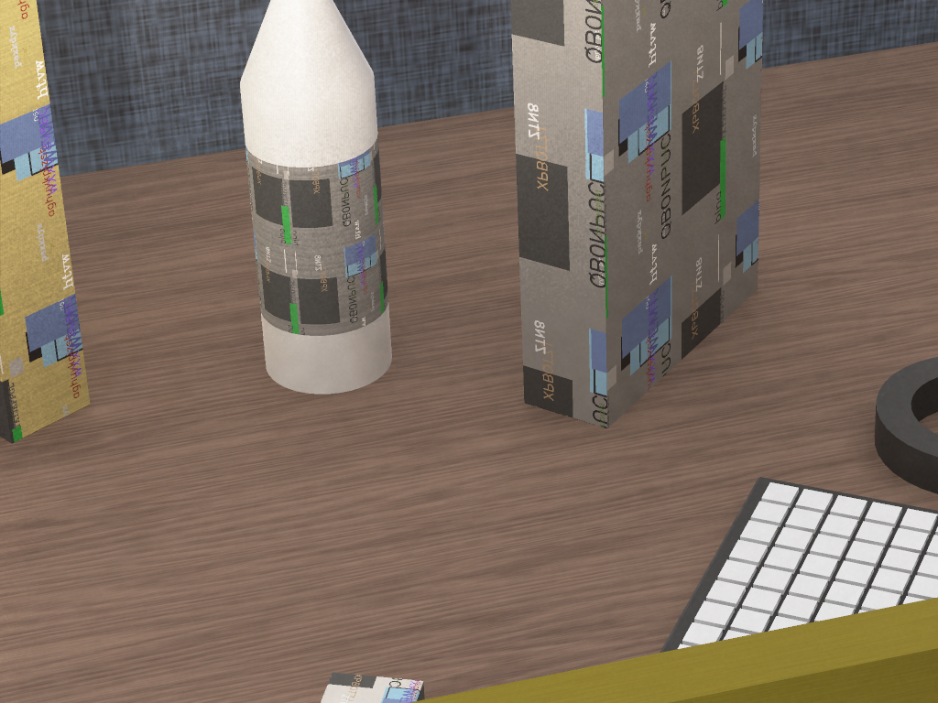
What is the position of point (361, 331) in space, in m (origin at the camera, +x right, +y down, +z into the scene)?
(-0.063, -0.012, 1.565)

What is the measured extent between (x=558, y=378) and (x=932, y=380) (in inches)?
8.38

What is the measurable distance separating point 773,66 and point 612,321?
549mm

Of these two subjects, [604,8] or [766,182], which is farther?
[766,182]

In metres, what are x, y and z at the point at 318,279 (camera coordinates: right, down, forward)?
(-0.087, -0.041, 1.537)

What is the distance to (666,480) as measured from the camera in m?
1.49

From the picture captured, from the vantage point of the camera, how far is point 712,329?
5.313ft

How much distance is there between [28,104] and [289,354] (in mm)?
219

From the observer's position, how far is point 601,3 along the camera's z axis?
139.6 centimetres

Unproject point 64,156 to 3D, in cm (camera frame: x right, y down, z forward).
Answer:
(-28.4, -13.7, 188.0)

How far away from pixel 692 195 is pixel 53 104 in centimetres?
52.6

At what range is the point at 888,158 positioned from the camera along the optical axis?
180.6 centimetres

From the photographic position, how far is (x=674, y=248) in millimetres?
1546

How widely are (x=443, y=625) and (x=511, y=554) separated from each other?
7.1 centimetres

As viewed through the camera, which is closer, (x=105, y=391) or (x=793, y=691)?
(x=793, y=691)

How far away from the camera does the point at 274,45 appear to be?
1.48 m

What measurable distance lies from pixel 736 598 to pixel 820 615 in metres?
0.04

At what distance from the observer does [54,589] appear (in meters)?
1.42

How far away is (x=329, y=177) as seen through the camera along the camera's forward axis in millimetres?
1505

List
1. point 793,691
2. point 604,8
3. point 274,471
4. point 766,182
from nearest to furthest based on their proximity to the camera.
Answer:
point 793,691 → point 604,8 → point 274,471 → point 766,182

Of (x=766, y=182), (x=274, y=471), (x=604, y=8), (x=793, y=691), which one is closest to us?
(x=793, y=691)

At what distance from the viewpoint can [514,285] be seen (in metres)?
1.68
